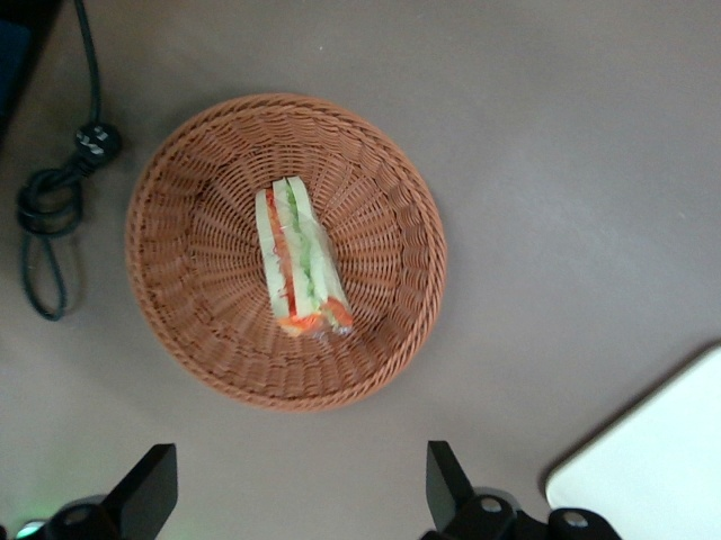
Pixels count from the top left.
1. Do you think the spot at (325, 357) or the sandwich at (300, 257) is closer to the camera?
The sandwich at (300, 257)
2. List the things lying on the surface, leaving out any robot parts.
wicker basket, sandwich, black cable, white flat object
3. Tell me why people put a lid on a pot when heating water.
A lid keeps heat and steam in, so the water boils sooner.
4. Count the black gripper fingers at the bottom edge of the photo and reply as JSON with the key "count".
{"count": 2}
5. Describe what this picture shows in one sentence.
A wrapped sandwich sits in a round brown wicker basket on a grey surface, with a coiled black cable to the left and a white flat object at the lower right.
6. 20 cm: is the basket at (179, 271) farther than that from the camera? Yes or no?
Yes
